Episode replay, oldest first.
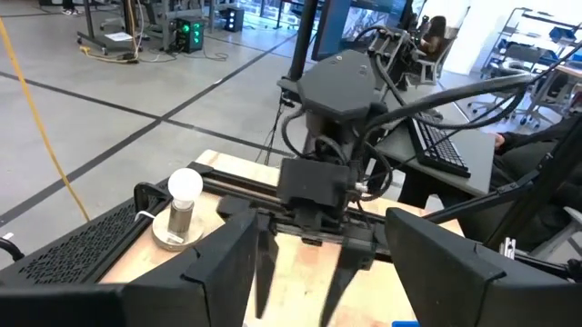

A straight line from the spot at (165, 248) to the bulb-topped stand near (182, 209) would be 0.3 feet long.
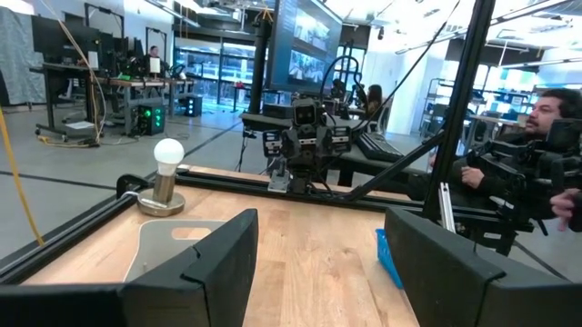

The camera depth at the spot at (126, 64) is 15.1 feet.
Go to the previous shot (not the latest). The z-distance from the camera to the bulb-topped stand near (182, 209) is 1.8 feet.
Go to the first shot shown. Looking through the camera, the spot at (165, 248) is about 1.8 feet away.
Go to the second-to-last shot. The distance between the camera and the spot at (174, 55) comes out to 14.6 feet.
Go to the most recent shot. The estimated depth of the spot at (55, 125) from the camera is 13.6 feet.
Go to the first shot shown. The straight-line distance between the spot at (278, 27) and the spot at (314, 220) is 20.1 feet.
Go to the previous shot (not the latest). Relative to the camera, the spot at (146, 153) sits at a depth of 7.4 feet.
